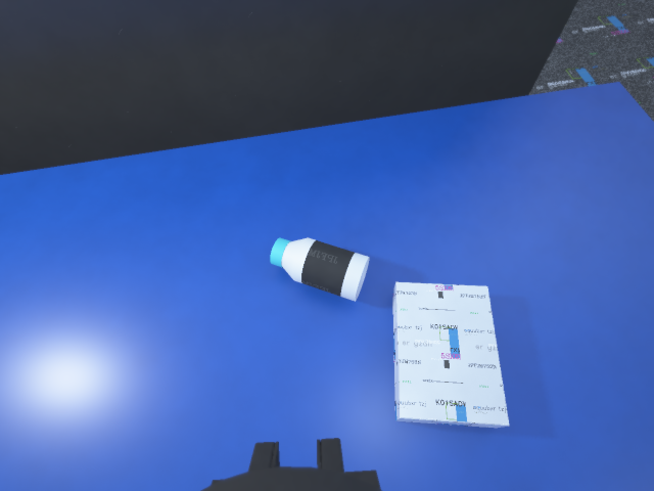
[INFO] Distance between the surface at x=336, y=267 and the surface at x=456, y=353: 13.6 centimetres
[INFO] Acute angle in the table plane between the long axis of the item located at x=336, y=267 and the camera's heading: 66 degrees
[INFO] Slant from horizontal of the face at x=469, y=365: 0 degrees
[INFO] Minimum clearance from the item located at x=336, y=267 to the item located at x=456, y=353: 3.4 centimetres
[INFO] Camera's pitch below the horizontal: 61 degrees
